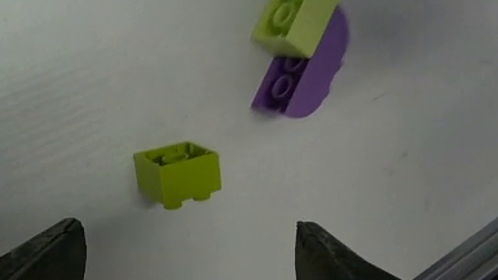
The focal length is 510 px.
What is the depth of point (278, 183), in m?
0.306
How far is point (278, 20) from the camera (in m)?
0.262
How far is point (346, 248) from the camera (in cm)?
11.6
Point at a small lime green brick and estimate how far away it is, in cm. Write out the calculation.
Pixel: (177, 173)
Endpoints: (139, 184), (218, 166)
Apparent span = √((218 − 139)² + (184 − 166)²) = 81 px
Actual span ≈ 4.1 cm
Distance from the camera = focal length × actual span / apparent span = 510 × 4.1 / 81 = 25.8 cm
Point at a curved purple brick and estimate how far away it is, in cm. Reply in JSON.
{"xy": [295, 88], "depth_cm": 26.4}
